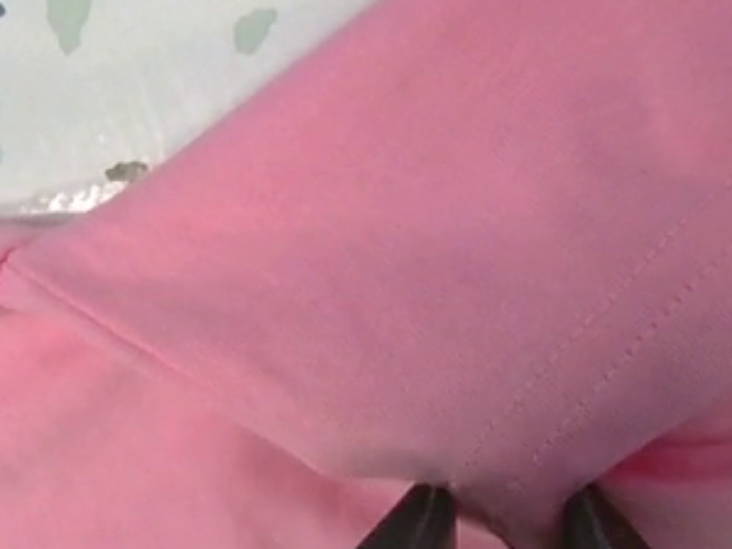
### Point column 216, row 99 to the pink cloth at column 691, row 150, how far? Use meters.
Estimated: 0.075 m.

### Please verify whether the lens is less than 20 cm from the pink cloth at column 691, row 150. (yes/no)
Yes.

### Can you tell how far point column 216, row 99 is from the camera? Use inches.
I'd estimate 6.3 in.

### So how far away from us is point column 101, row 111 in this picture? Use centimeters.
I'd say 16.9 cm.

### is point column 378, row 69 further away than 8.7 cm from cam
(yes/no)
Yes.

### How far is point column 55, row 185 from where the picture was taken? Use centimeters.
Roughly 17.5 cm.

